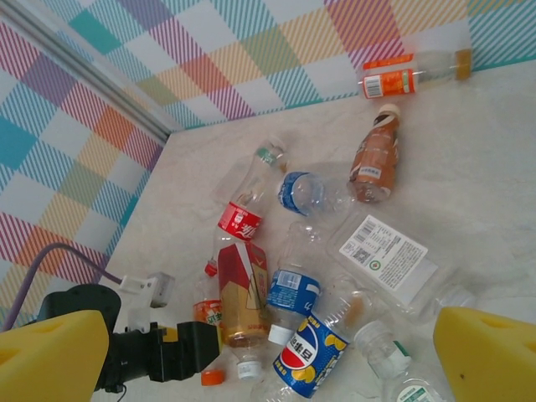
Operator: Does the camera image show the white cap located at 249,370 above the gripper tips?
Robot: No.
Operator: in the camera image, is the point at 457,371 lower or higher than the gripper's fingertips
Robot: In the camera image, the point at 457,371 appears lower than the gripper's fingertips.
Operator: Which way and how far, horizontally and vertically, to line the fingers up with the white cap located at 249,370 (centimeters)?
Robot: You'd go 2.1 cm left and 30.5 cm down.
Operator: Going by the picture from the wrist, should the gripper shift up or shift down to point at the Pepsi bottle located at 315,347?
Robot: That's a move down.
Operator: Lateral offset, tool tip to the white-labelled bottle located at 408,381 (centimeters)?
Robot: About 13.2 cm right, I think.
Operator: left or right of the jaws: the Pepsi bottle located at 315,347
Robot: Right, judging by the image.
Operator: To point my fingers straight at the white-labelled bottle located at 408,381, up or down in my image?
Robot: Shift down.
